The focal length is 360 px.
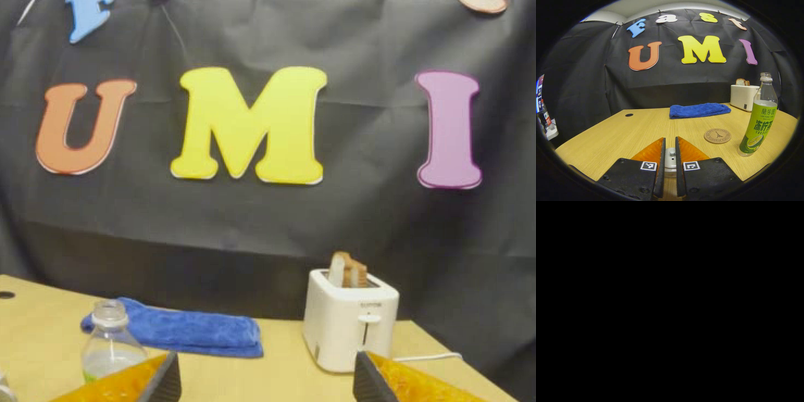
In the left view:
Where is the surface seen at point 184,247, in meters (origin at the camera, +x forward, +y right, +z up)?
(0.795, -0.196, -0.122)

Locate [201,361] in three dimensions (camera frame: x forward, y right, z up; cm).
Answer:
(52.3, -11.3, -30.5)

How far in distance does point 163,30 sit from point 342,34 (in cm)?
53.0

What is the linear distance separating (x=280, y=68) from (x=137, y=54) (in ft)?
1.482

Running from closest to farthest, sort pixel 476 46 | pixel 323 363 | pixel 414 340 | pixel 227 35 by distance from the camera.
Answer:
pixel 323 363 < pixel 414 340 < pixel 476 46 < pixel 227 35

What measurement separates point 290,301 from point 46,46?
131.4 cm

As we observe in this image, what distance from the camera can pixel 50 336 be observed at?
0.520 m

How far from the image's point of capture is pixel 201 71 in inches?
33.50

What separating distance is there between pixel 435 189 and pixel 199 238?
54.3cm

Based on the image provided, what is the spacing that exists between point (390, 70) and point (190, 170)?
0.559 m

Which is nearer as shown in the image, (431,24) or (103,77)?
(431,24)

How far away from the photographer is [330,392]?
17.20 inches

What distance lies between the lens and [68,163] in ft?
2.937

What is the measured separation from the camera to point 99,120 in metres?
0.898

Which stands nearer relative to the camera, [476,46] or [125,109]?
[476,46]

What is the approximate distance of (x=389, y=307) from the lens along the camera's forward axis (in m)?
0.492

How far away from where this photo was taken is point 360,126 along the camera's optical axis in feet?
2.456

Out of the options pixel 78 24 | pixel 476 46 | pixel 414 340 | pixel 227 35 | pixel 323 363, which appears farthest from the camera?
pixel 78 24

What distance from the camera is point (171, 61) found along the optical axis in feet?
2.900

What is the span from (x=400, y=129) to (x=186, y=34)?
0.668 m

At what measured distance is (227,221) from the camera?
78.5 cm

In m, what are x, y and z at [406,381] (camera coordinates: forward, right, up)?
(0.107, 0.052, -0.077)

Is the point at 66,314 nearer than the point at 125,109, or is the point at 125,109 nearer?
the point at 66,314
